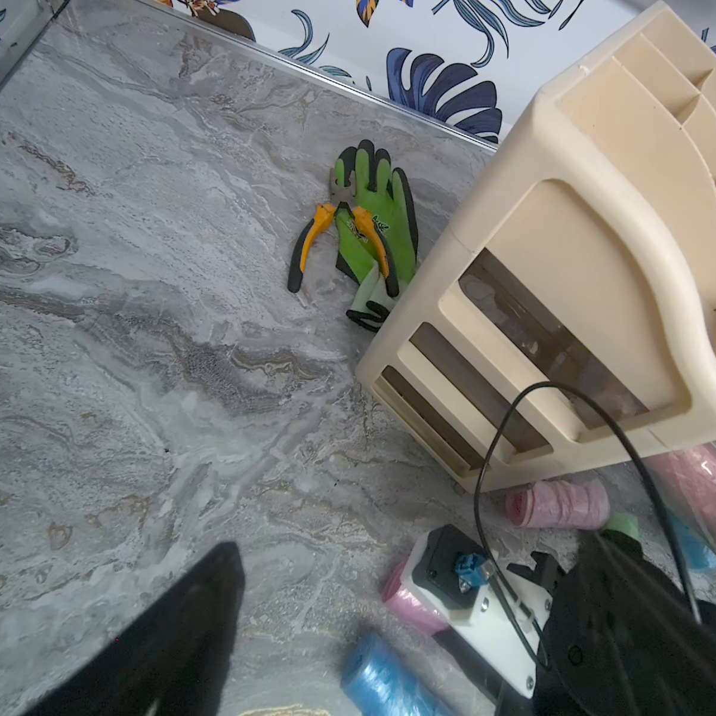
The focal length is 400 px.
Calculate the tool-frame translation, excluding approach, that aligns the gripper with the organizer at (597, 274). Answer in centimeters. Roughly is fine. Right 8 centimeters, up 3 centimeters
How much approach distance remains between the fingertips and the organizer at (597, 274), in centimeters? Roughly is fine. 11 centimeters
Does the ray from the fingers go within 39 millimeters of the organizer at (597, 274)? No
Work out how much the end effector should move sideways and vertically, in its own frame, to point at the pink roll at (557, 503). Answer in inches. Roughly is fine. Right 5 inches, down 8 inches
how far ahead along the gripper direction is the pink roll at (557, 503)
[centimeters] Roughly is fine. 20 centimeters
